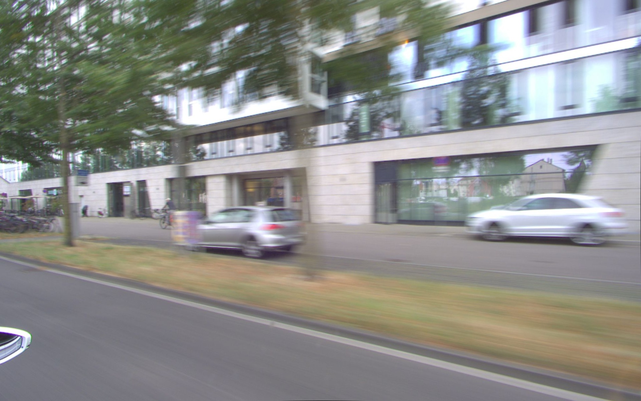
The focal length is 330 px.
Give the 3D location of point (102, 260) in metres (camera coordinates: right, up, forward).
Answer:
(-5.41, -1.28, 8.14)

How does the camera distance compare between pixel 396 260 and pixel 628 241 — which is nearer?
pixel 396 260

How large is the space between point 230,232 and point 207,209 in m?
22.6

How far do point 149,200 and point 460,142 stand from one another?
30329mm

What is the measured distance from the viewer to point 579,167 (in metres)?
14.4

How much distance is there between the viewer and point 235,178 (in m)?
26.5

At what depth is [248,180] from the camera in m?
28.7

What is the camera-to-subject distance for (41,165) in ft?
58.9

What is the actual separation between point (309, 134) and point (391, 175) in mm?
13556

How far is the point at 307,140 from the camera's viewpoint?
592 centimetres

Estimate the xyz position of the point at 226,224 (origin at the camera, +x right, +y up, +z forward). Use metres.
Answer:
(-2.79, -0.50, 9.67)

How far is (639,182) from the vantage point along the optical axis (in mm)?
13054

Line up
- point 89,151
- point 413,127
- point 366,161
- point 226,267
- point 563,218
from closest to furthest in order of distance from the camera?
point 413,127 → point 226,267 → point 563,218 → point 89,151 → point 366,161

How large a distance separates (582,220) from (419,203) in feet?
27.9

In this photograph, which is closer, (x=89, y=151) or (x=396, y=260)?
(x=396, y=260)

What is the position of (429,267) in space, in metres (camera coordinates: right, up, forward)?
(2.59, -1.40, 7.86)

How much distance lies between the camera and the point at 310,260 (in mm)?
5855

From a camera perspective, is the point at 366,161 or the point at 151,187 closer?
the point at 366,161

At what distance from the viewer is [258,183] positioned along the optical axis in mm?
29644

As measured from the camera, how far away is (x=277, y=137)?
82.3 feet

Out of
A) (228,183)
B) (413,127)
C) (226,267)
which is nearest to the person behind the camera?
(413,127)

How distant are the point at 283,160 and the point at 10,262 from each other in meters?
15.7

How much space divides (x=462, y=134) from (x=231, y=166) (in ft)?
55.4
